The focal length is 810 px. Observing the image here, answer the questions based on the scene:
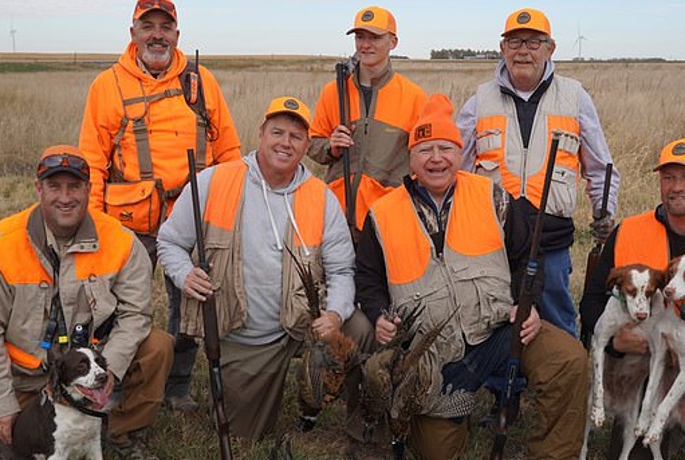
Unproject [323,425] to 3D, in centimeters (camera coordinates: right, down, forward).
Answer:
(-13, 132, 544)

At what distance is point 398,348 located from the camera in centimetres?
451

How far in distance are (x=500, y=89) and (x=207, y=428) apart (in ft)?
9.64

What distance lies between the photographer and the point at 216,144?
577 centimetres

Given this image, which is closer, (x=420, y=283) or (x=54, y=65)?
(x=420, y=283)

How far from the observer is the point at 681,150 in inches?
167

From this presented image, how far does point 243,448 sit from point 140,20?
280 cm

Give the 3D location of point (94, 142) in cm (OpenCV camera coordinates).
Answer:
(-160, -56, 528)

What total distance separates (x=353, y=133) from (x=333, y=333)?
5.41 feet

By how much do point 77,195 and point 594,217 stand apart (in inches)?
131

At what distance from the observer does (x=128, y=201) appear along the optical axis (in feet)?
17.3

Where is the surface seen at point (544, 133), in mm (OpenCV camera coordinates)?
(1285, -613, 5129)

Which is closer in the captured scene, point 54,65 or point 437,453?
point 437,453

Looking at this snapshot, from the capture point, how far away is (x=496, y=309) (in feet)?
15.1

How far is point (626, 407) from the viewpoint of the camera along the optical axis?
180 inches

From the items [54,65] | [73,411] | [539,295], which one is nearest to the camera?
[73,411]

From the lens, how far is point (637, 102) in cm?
1649

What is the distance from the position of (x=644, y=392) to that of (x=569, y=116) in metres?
1.79

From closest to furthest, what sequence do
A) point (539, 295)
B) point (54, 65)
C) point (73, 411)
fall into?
point (73, 411)
point (539, 295)
point (54, 65)

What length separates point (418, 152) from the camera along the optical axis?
15.4 ft

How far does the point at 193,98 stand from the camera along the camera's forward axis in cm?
544

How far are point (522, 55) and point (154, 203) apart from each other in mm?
2537

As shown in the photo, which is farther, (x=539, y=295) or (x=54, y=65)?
(x=54, y=65)
